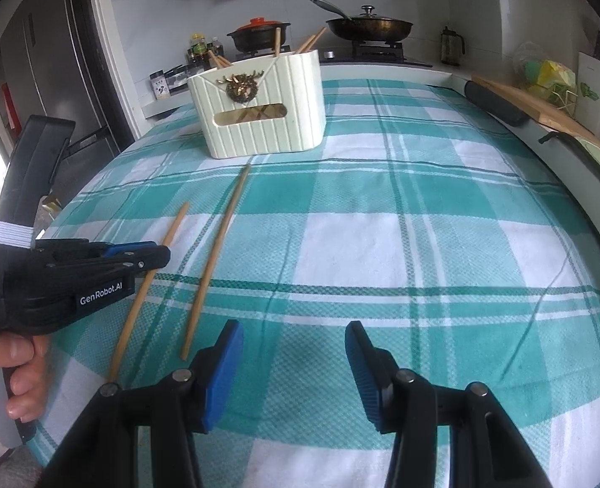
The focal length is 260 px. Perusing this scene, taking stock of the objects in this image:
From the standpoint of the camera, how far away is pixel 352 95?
505 mm

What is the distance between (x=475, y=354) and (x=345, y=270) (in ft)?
0.337

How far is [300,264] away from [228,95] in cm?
22.8

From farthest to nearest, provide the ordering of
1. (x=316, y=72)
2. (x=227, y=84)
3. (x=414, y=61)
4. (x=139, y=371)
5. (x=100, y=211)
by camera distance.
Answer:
(x=414, y=61)
(x=100, y=211)
(x=316, y=72)
(x=227, y=84)
(x=139, y=371)

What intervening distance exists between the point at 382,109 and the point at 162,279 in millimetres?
445

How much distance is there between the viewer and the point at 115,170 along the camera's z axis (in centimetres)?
42.1

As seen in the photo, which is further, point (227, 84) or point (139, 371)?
point (227, 84)

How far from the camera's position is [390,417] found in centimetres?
6.4

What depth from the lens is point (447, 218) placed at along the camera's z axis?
0.196m

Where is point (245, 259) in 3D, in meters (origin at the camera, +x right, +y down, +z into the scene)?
(-0.041, 0.011, 0.192)

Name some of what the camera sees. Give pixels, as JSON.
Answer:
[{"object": "pan", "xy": [369, 25]}, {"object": "red-lidded pot", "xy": [259, 34]}, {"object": "black roll", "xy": [494, 103]}, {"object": "wooden board", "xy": [536, 105]}, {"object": "fridge", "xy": [54, 72]}]

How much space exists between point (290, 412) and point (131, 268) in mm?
123

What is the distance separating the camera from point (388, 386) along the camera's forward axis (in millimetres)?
70

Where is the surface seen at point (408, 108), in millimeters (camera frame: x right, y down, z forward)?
(211, -264, 417)

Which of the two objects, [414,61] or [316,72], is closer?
[316,72]

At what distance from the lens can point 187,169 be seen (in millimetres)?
332

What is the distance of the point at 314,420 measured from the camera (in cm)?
10.7

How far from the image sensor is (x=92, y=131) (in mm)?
733
